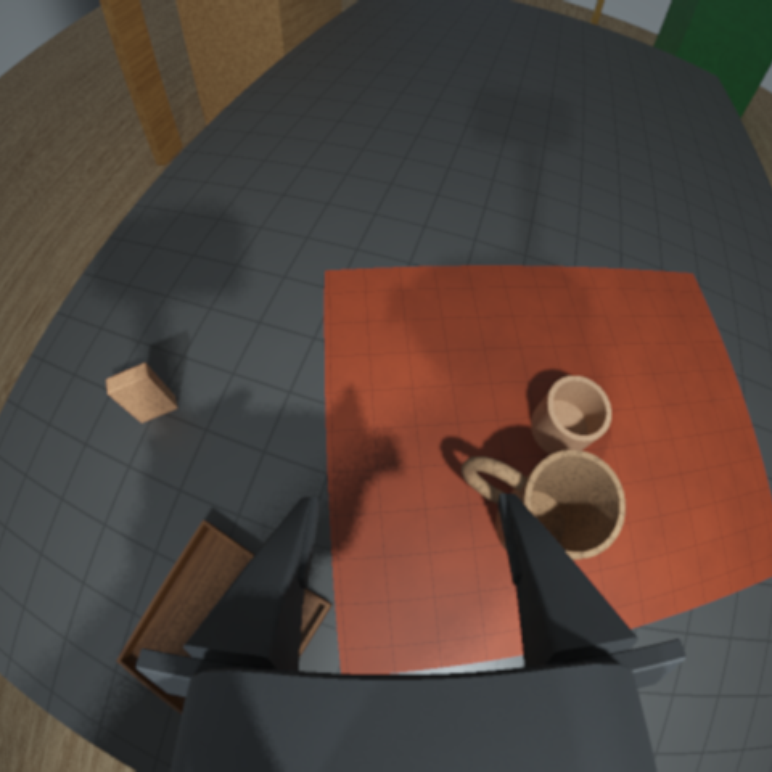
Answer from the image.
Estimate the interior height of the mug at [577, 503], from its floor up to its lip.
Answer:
About 88 mm.
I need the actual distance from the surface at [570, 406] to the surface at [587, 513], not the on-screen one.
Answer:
About 112 mm.
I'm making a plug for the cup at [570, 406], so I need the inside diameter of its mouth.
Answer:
About 48 mm.
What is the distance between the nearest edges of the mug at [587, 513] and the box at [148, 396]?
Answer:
About 248 mm.
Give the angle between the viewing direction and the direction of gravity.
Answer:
About 25°.
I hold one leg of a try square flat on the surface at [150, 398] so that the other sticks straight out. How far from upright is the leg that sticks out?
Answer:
About 90°.
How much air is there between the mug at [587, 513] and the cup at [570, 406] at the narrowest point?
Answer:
About 30 mm.
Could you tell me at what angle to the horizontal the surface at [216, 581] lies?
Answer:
About 0°.
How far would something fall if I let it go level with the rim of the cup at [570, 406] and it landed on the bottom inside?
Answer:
About 40 mm.
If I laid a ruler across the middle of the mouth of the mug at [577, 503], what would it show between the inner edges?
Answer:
About 63 mm.
